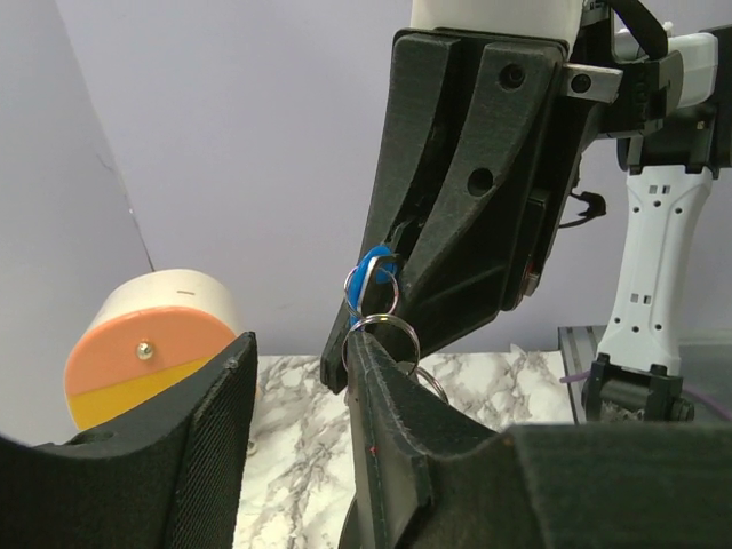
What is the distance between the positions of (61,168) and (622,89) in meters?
0.819

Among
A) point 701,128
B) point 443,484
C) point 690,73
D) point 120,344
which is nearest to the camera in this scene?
point 443,484

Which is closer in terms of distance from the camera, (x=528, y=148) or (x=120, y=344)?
(x=528, y=148)

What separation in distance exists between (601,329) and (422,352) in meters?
0.722

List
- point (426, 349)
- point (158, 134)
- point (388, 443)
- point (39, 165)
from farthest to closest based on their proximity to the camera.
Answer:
1. point (158, 134)
2. point (39, 165)
3. point (426, 349)
4. point (388, 443)

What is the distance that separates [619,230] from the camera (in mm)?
748

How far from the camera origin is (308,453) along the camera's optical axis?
0.669m

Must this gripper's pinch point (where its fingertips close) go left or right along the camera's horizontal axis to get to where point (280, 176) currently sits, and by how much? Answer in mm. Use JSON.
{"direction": "left", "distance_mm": 126}

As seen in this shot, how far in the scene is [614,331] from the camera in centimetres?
49.6

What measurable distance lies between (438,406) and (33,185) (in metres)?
0.844

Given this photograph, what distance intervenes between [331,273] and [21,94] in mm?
567

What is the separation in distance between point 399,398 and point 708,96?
48.8 cm

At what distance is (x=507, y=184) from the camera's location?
17.5cm

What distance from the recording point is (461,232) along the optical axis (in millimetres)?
164

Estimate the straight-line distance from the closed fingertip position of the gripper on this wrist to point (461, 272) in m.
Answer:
0.069

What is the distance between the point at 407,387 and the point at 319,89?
2.402ft

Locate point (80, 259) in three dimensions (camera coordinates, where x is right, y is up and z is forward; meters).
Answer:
(-0.486, 0.026, 0.804)

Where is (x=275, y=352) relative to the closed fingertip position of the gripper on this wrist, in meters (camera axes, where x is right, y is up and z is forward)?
(-0.166, -0.138, 0.843)

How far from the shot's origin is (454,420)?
82 mm

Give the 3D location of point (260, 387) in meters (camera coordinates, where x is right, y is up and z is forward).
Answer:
(-0.182, -0.193, 0.835)

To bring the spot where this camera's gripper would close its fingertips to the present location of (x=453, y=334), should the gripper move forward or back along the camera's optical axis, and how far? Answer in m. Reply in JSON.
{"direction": "forward", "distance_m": 0.048}

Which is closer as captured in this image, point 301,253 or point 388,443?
point 388,443

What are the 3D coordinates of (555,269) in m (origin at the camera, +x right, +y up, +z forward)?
(0.291, 0.008, 0.791)

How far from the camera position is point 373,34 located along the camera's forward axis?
0.712 metres

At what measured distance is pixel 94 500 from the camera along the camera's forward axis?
4.5cm

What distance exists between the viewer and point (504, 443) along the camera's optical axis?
0.112 feet

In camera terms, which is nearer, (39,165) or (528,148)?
(528,148)
